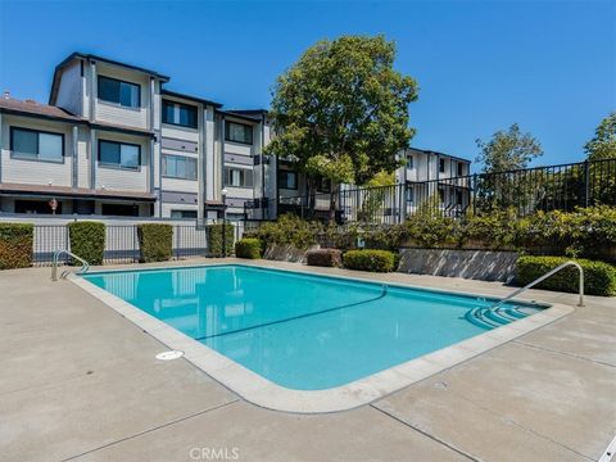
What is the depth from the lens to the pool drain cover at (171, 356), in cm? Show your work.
Edge pixels: (155, 357), (183, 354)
Real size parallel to the image plane ~ 32.7 cm
Size in pixels = sqrt((183 - 155)**2 + (357 - 354)**2) = 28 px
Focal length ~ 380 px
Distance from the camera = focal length * real size / size in pixels = 380 * 32.7 / 28 = 443.8 cm
